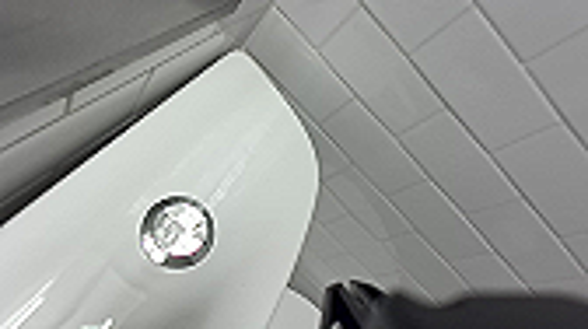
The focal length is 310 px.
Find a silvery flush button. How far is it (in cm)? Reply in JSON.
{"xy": [180, 225], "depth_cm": 24.9}
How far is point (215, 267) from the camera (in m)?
0.252
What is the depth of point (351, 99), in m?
0.399
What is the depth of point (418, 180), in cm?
42.8
